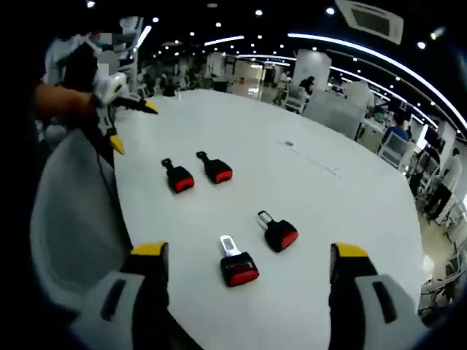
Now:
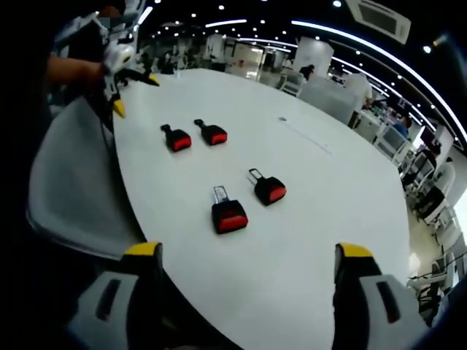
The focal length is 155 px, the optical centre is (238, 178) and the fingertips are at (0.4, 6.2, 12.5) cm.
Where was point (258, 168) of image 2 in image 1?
[267, 210]
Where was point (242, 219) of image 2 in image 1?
[253, 274]
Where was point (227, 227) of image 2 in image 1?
[238, 282]
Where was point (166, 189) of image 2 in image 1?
[169, 237]
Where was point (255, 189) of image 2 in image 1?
[265, 235]
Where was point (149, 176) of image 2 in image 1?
[150, 221]
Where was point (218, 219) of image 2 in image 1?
[229, 275]
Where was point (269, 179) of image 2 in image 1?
[280, 223]
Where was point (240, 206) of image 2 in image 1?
[250, 259]
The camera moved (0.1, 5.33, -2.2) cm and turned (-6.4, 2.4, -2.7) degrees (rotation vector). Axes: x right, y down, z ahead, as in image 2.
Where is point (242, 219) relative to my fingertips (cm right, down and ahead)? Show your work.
Match in image 1: (253, 274)
Lens distortion: too large to triangulate
Depth ≈ 23.3 cm
Right of the camera ≈ 0.6 cm
Down from the camera ≈ 6.5 cm
Offset = (right, down, depth) - fingertips = (0.6, 6.5, 23.3) - (0.4, 6.2, 12.5) = (0.2, 0.3, 10.8) cm
Is that point where the fingertips would close? no
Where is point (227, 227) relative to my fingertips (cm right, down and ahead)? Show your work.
Match in image 1: (238, 282)
Lens distortion: too large to triangulate
Depth ≈ 22.6 cm
Right of the camera ≈ -1.7 cm
Down from the camera ≈ 7.6 cm
Offset = (right, down, depth) - fingertips = (-1.7, 7.6, 22.6) - (0.4, 6.2, 12.5) = (-2.1, 1.4, 10.1) cm
Is that point where the fingertips would close? no
